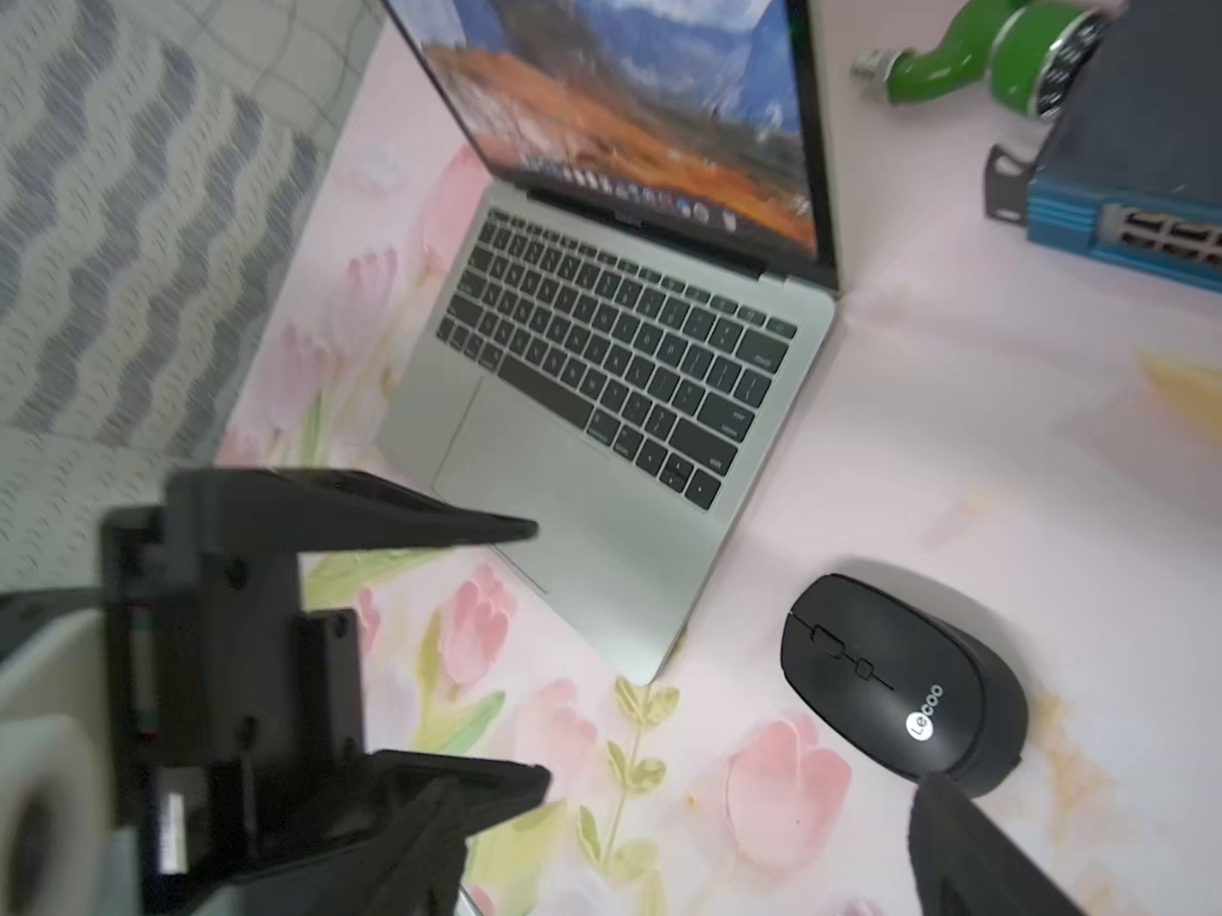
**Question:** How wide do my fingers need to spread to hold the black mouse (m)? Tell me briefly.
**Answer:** Close to 0.058 meters.

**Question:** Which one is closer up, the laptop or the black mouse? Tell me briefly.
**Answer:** The black mouse, I think.

